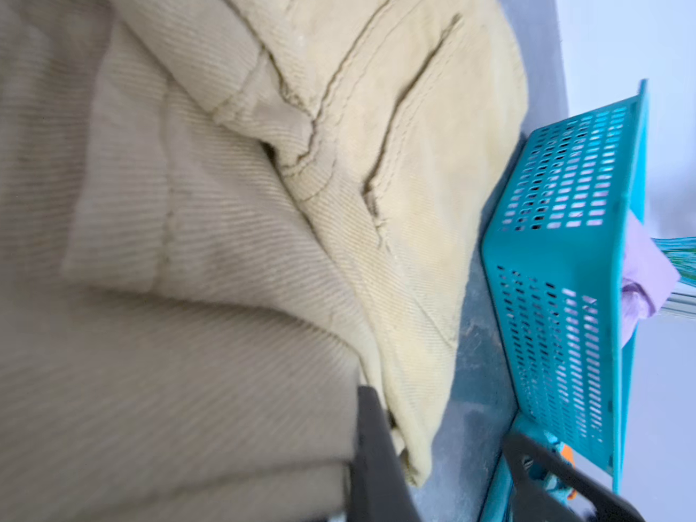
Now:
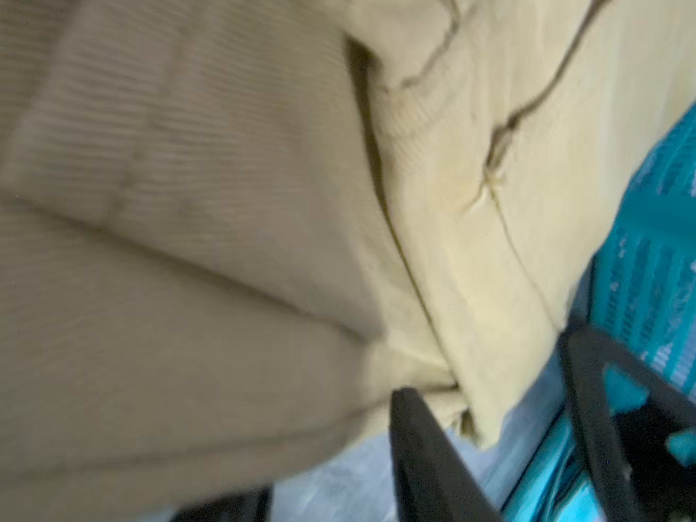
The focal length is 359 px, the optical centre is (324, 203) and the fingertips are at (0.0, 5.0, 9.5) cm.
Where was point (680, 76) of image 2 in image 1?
[489, 139]
